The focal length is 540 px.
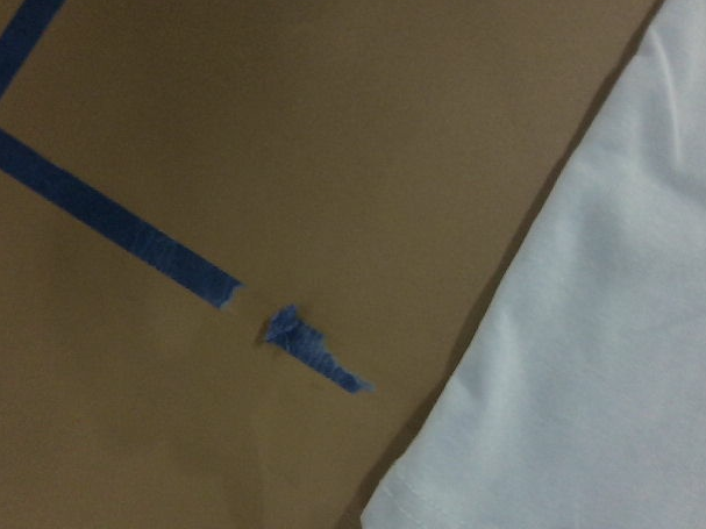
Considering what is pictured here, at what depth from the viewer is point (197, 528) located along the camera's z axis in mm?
158

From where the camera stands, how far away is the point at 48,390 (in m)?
0.158

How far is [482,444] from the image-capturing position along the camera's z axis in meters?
0.160

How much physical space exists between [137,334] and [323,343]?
55 mm

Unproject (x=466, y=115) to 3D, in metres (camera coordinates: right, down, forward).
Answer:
(0.034, -0.044, 0.162)

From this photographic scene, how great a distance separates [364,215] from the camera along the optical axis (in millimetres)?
161

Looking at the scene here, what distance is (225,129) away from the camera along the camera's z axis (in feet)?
0.527

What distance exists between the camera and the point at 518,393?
0.526ft

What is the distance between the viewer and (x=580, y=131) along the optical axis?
163mm

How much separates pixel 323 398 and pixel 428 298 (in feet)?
0.141

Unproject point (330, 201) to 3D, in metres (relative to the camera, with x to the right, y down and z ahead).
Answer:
(-0.007, -0.019, 0.161)

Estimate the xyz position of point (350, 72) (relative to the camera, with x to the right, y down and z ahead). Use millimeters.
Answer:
(-1, -57, 162)

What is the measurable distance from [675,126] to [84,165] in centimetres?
17.7

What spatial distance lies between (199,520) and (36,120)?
0.127 m

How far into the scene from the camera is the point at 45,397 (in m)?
0.158

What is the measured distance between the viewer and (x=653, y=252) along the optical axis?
162 mm

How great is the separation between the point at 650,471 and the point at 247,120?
0.160m

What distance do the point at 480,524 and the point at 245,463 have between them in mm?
72
